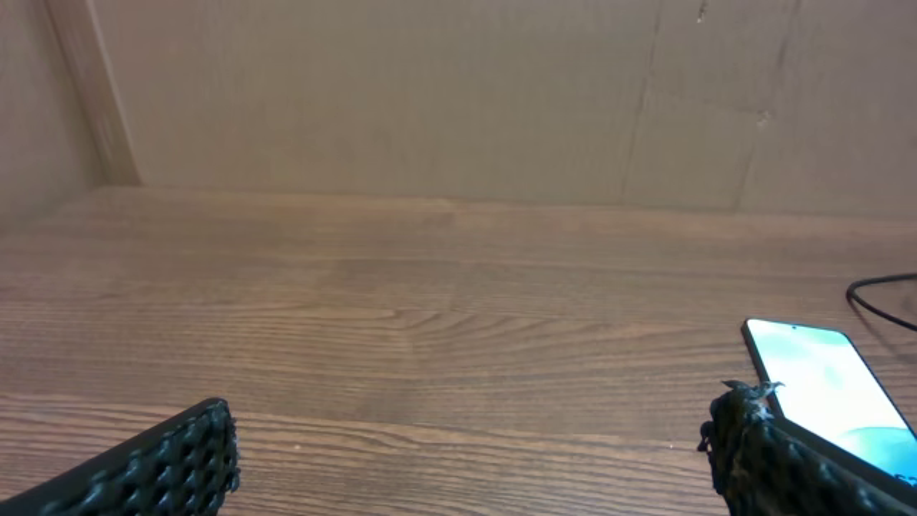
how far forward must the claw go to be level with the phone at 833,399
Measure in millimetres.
169 mm or so.
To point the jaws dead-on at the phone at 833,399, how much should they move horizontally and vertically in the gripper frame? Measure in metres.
You'd move 0.254 m right and 0.151 m down.
